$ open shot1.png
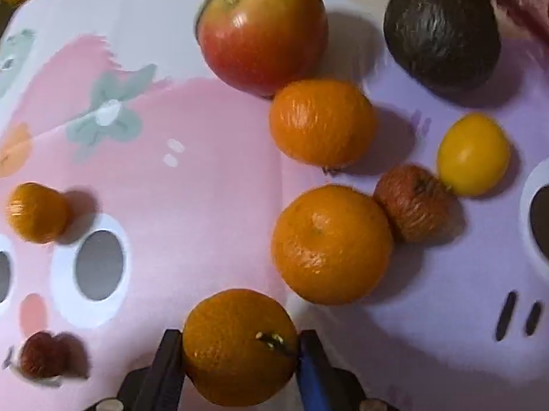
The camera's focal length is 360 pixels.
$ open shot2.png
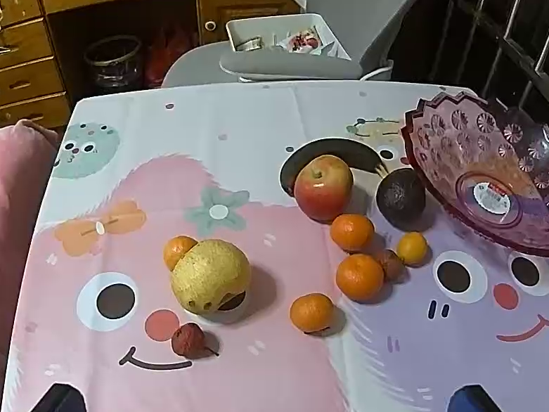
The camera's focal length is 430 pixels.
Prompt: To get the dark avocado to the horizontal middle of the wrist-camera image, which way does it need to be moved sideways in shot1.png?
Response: left

